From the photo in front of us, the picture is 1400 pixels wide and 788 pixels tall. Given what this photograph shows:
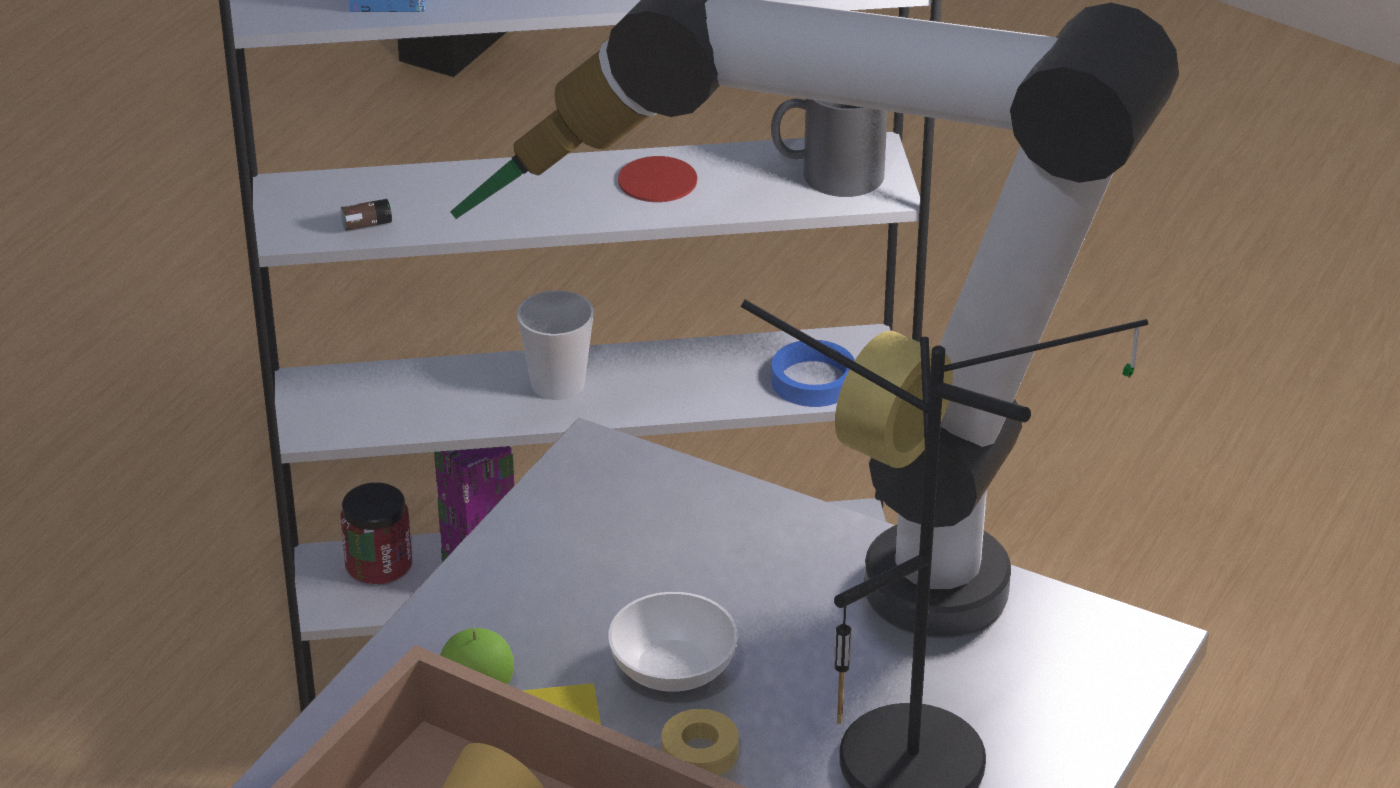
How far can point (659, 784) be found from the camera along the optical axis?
236.4 centimetres

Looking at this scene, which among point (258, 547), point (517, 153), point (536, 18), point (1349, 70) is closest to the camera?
point (517, 153)

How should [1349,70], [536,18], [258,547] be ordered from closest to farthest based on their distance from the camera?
[536,18], [258,547], [1349,70]

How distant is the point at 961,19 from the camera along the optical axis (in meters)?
5.00

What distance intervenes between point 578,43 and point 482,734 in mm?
2632

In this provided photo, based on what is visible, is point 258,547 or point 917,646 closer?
point 917,646

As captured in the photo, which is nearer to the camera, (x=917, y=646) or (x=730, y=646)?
(x=917, y=646)

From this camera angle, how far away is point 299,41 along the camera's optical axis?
2858mm

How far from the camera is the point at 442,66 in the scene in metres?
4.84

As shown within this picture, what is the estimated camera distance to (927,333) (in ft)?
13.99

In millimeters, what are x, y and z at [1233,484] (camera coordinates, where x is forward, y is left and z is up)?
(3985, -741, -126)

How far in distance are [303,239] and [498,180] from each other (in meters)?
0.54

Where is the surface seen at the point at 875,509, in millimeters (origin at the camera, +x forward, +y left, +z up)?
(3506, -214, -141)

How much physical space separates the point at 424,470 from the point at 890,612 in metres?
1.53

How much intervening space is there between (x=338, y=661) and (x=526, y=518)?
1.05 metres

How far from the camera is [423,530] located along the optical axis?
3.90m

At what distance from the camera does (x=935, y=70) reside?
7.534ft

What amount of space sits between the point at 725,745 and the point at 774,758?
46mm

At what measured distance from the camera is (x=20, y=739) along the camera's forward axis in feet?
11.76

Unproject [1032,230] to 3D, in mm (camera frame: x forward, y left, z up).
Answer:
(2310, -268, 132)

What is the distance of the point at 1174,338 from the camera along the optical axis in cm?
425.6

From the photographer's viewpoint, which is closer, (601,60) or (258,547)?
(601,60)

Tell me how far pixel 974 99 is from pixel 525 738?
65.7 centimetres
